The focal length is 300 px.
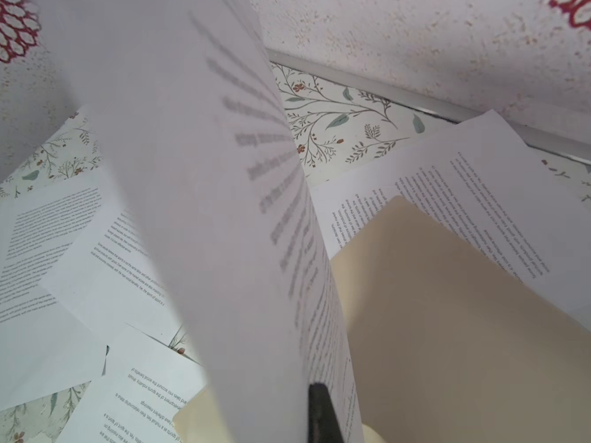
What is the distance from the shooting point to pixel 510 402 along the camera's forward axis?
0.710ft

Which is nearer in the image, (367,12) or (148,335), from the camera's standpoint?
(148,335)

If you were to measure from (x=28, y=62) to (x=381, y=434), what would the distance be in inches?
29.82

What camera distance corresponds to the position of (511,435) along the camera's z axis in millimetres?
208

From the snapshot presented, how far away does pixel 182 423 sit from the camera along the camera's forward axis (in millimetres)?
271

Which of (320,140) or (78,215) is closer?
(320,140)

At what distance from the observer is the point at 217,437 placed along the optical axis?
25.9 centimetres

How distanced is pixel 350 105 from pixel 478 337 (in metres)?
0.298

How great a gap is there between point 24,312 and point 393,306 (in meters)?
0.445

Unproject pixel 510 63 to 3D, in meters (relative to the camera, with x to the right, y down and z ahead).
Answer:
(0.233, -0.159, 0.315)

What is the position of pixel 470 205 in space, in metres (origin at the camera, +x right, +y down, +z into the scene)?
(0.179, -0.015, 0.296)

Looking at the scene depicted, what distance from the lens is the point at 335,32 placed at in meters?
0.429

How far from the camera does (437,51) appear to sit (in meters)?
0.356

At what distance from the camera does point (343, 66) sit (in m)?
0.461

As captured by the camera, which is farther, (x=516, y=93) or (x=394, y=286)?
(x=516, y=93)

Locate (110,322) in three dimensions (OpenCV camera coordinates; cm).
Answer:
(-20.9, 10.7, 34.2)

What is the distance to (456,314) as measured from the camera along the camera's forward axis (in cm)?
25.4

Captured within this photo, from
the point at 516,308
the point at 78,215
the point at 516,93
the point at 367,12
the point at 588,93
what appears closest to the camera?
the point at 516,308

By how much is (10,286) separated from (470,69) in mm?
638

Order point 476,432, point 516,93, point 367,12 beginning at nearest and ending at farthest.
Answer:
1. point 476,432
2. point 516,93
3. point 367,12

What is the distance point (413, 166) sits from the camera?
33.4cm

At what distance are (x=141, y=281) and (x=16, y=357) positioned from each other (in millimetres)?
165

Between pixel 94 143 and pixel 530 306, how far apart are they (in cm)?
62.4
